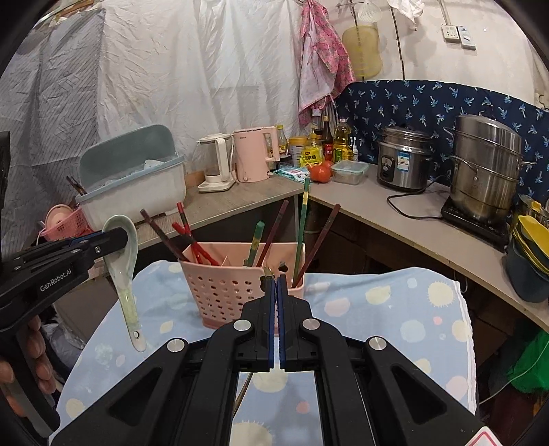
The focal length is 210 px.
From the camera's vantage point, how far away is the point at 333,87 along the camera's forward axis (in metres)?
1.026

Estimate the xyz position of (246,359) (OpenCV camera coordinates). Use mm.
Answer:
(-10, 45, 65)

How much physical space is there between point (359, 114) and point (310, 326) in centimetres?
134.6

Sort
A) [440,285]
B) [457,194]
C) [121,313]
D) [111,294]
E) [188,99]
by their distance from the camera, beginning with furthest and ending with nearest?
1. [188,99]
2. [111,294]
3. [457,194]
4. [121,313]
5. [440,285]

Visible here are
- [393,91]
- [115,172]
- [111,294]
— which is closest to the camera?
[111,294]

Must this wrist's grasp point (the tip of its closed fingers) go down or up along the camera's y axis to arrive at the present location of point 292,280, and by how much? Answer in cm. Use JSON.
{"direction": "down", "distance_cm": 4.3}

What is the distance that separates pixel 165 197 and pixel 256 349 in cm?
68.2

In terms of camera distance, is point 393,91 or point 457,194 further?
point 393,91

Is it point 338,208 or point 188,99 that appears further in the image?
point 188,99

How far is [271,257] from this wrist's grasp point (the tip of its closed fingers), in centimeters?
20.4

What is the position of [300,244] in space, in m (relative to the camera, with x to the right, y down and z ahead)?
(0.036, 0.020, 0.313)

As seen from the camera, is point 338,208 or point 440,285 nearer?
point 338,208

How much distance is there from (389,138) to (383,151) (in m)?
0.063

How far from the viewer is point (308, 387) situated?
24.2cm

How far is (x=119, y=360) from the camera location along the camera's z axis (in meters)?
0.268

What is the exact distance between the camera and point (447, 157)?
2.445 ft

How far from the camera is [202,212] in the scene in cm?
66.4

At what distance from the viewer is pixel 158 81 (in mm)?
622

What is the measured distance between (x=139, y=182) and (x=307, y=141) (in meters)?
0.789

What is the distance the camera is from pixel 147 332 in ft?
1.092

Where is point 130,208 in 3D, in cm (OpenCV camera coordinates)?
(-46.9, -7.2, 56.9)

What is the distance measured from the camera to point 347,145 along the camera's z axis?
0.991 metres

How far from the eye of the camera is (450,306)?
11.14 inches

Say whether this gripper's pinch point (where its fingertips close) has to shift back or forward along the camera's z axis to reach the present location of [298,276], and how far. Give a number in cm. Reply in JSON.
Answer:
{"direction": "forward", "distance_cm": 18.1}

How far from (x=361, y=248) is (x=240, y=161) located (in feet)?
2.047

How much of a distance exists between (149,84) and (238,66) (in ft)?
1.484

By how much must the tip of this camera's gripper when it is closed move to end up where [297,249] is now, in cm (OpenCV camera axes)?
(3.1, -0.9, 18.5)
